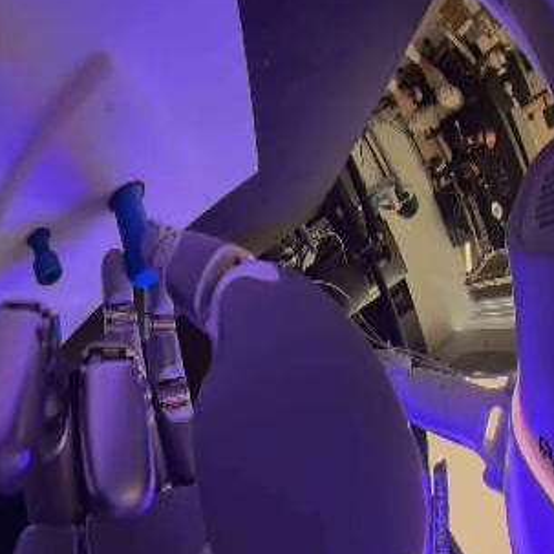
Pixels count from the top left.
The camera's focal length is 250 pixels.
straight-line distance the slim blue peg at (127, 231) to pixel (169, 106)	5.3 centimeters
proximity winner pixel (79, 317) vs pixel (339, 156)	pixel (79, 317)
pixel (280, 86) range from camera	14.9 centimeters
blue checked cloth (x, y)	can't see any blue checked cloth
